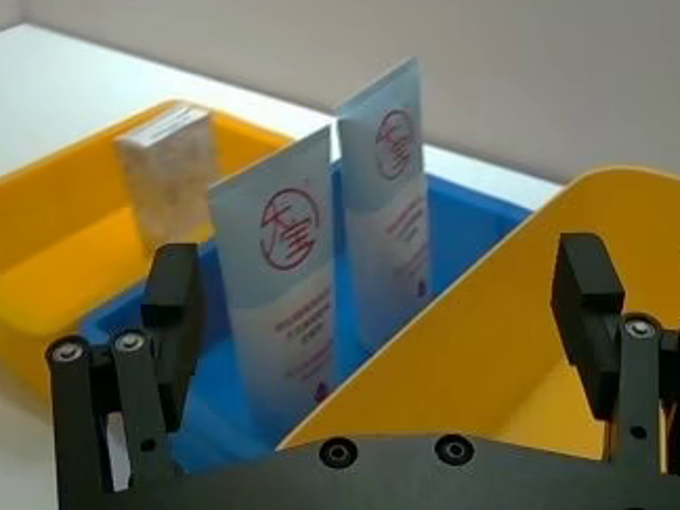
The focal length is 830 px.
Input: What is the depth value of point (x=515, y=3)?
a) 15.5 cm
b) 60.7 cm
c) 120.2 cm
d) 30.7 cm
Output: b) 60.7 cm
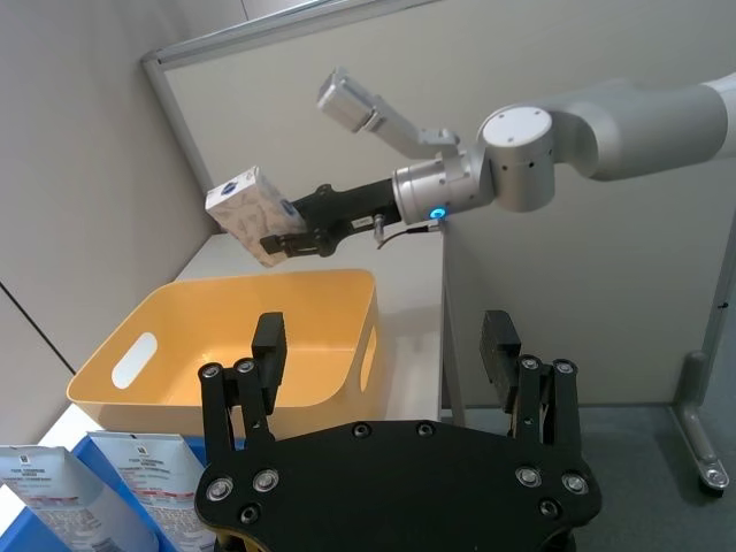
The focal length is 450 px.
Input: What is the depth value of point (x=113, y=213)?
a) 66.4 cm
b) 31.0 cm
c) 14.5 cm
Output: a) 66.4 cm
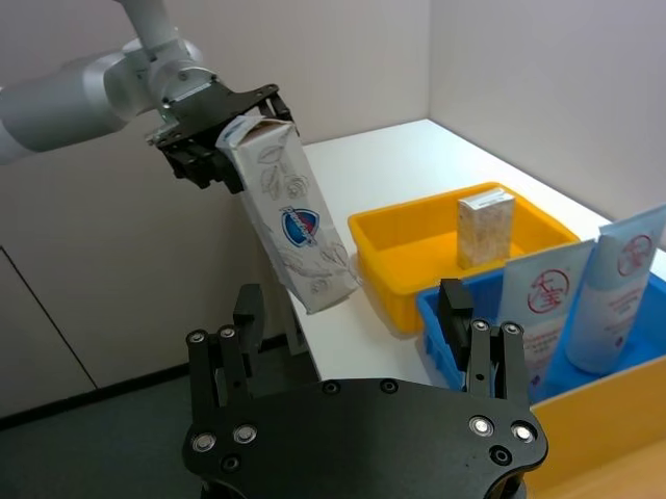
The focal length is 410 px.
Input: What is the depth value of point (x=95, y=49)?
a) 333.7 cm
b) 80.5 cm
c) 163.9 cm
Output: b) 80.5 cm
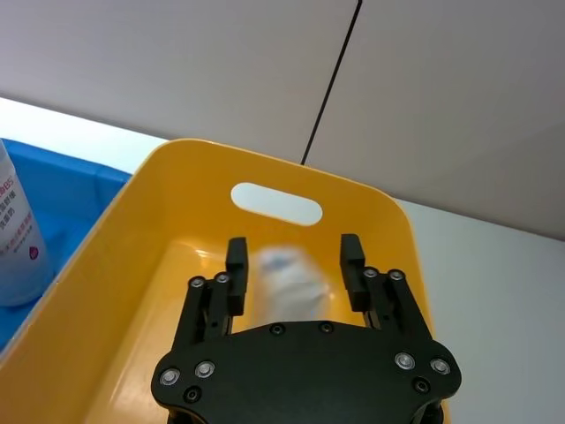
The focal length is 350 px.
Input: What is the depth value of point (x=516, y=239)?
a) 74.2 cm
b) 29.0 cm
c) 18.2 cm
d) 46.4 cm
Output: d) 46.4 cm
